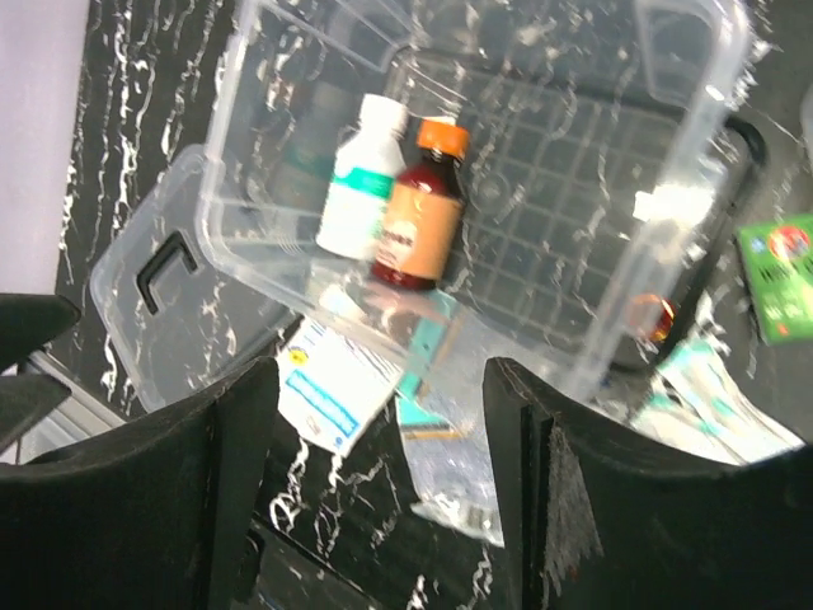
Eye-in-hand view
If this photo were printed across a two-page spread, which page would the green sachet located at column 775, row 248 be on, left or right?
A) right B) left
A
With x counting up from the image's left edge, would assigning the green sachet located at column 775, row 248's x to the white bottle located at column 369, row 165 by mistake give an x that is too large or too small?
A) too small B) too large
B
